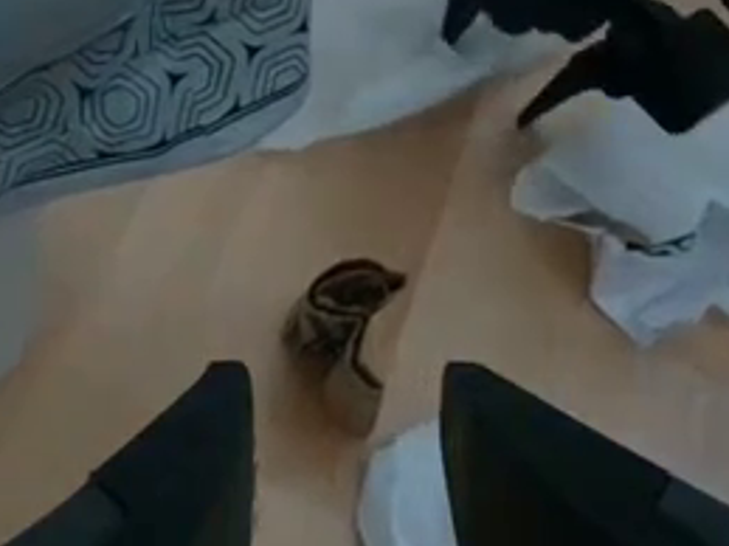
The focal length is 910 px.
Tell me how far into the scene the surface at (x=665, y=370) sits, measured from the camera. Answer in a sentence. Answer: From the viewpoint of this photo, the surface at (x=665, y=370) is 17.3 inches away.
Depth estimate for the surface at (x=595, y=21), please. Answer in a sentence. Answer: From the lens, the surface at (x=595, y=21) is about 15.4 inches away.
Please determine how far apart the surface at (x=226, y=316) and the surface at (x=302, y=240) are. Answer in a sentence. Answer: distance from the surface at (x=226, y=316) to the surface at (x=302, y=240) is roughly 2.1 inches
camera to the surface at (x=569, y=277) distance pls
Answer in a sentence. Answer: The surface at (x=569, y=277) lies at roughly 17.8 inches from the camera.
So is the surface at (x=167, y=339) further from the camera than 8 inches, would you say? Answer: Yes.
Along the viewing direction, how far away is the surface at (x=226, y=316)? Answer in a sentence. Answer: The picture puts the surface at (x=226, y=316) at a depth of 15.3 inches.
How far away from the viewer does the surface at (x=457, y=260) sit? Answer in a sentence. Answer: The camera sees the surface at (x=457, y=260) at a depth of 17.2 inches.
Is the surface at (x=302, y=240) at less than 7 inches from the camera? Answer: No.
